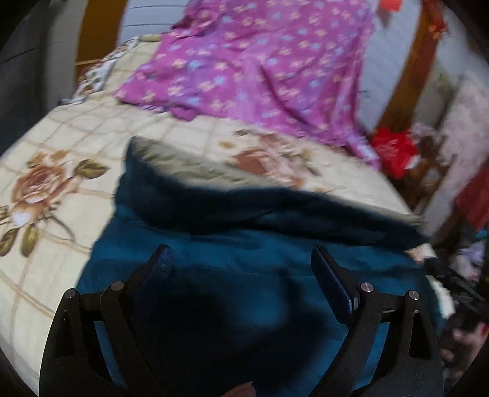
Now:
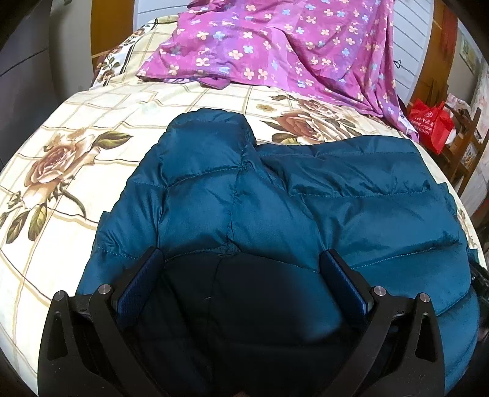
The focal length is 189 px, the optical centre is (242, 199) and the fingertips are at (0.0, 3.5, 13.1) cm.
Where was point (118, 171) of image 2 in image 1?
[100, 202]
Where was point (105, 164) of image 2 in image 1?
[87, 193]
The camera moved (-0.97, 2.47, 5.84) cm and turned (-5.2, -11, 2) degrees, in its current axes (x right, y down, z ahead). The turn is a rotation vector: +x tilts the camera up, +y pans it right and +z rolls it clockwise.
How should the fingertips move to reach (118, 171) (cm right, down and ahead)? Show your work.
Match in image 1: (100, 202)
Lens distortion: too large to triangulate
Depth by eye: about 19.6 cm
Right of the camera: about -15.4 cm
Down from the camera: about -3.6 cm
Offset = (right, down, depth) - fingertips = (-15.4, -3.6, 19.6) - (0.0, 3.5, 13.1) = (-15.4, -7.1, 6.5) cm
Between the fingers? no
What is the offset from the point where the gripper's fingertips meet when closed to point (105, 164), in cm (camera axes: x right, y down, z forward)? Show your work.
Match in image 1: (87, 193)
Lens distortion: too large to triangulate
Depth by eye: about 20.1 cm
Right of the camera: about -18.4 cm
Down from the camera: about -4.8 cm
Offset = (right, down, depth) - fingertips = (-18.4, -4.8, 20.1) - (0.0, 3.5, 13.1) = (-18.4, -8.3, 7.0) cm
Between the fingers? no
